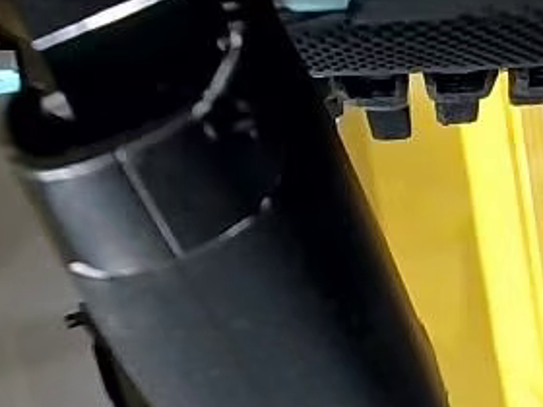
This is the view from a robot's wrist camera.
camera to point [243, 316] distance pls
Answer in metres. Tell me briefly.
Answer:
Looks like 0.07 metres.
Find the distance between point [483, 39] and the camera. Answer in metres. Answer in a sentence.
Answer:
I'd say 0.08 metres.
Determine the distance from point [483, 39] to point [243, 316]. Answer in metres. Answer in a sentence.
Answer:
My estimate is 0.05 metres.
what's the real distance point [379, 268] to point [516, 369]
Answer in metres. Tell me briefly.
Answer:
0.68 metres
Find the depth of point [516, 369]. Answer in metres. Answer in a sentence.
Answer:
The depth is 0.66 metres.
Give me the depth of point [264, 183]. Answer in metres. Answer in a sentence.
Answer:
The camera is 0.06 metres from point [264, 183].
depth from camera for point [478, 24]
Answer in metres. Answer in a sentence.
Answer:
The camera is 0.07 metres from point [478, 24].
